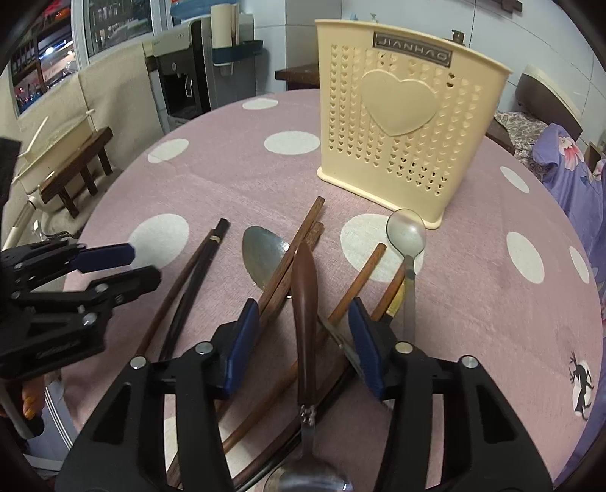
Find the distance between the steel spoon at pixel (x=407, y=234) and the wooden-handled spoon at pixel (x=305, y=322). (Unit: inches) 4.3 inches
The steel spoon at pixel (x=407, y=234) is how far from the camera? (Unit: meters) 0.171 meters
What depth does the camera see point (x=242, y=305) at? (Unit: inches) 5.7 inches
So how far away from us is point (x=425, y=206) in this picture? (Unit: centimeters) 17.8 centimeters
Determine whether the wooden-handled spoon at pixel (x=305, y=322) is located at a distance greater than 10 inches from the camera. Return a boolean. false
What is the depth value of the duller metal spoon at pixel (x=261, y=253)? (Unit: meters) 0.158 meters
